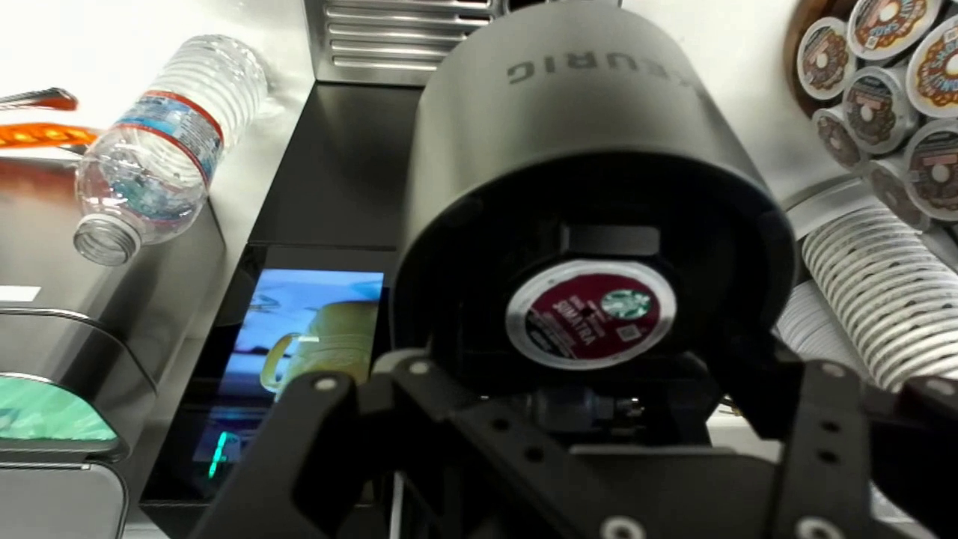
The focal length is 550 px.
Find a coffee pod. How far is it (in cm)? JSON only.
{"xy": [826, 61], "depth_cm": 35.9}
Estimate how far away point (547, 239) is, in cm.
14.7
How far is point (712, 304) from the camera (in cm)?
17.3
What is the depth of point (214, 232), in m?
0.50
